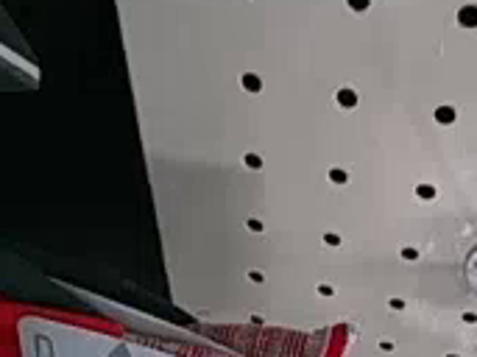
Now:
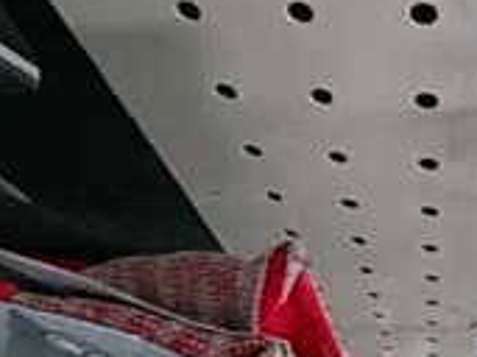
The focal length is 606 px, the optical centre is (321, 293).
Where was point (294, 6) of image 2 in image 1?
[334, 171]
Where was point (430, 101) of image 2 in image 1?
[413, 254]
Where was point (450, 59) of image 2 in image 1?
[435, 226]
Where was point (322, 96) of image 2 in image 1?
[331, 239]
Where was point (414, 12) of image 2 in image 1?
[419, 190]
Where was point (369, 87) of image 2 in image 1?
[370, 237]
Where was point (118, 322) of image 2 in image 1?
out of view
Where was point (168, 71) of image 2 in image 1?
[214, 202]
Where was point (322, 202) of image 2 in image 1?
hidden
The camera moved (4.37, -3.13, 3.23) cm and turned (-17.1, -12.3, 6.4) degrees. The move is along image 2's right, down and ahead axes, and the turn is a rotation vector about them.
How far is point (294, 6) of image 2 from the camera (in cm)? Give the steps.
In image 1: (334, 171)
Lens distortion: small
With the camera's turn undone = (334, 171) rotated by (17.1, 12.3, -6.4) degrees = (450, -52)
Disparity in x = 450 − 294 = 156 px
Pixels from centre = 450 − 321 = 129 px
Depth = (focal length × move right − pixels from centre × move ahead) / disparity = (606 × 4.37 − 129 × 3.23) / 156 = (2648.22 − 416.67) / 156 = 2231.55 / 156 = 14.3 cm
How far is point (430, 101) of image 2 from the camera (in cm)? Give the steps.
In image 1: (413, 254)
Lens distortion: small
With the camera's turn undone = (413, 254) rotated by (17.1, 12.3, -6.4) degrees = (549, 34)
Disparity in x = 549 − 430 = 119 px
Pixels from centre = 549 − 321 = 228 px
Depth = (focal length × move right − pixels from centre × move ahead) / disparity = (606 × 4.37 − 228 × 3.23) / 119 = (2648.22 − 736.44) / 119 = 1911.78 / 119 = 16.1 cm
